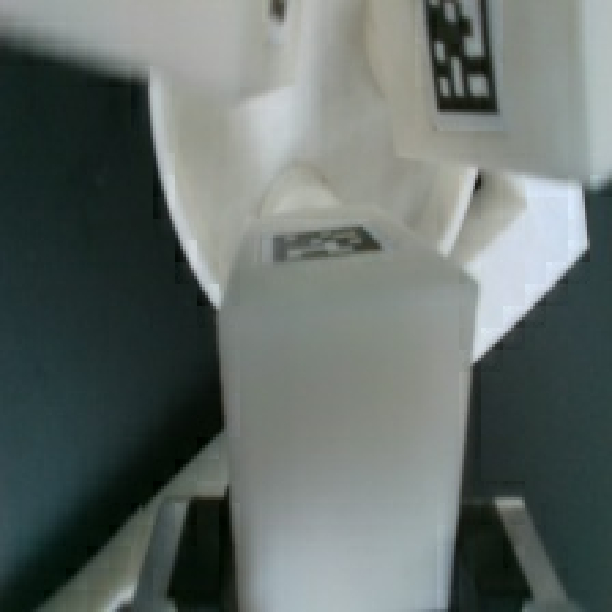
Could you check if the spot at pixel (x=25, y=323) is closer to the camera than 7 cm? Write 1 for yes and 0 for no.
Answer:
0
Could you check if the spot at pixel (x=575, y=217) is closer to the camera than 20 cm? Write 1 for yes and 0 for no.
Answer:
1
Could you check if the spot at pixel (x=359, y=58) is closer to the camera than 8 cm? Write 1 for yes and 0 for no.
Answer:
0
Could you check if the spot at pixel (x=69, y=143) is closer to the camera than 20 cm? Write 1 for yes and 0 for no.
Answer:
1
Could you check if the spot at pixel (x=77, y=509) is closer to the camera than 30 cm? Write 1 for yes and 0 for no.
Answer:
1
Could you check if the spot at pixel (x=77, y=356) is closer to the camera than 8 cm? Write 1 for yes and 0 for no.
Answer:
0
